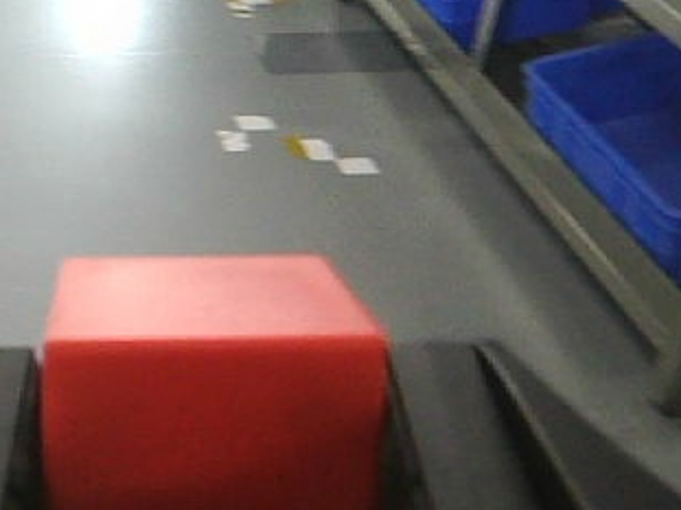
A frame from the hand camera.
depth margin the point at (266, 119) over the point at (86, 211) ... 1.0 feet
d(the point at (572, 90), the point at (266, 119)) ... 1.9 feet
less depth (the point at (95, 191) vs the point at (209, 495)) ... the point at (209, 495)
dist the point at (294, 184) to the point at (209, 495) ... 5.9 feet
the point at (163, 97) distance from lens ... 6.7 feet
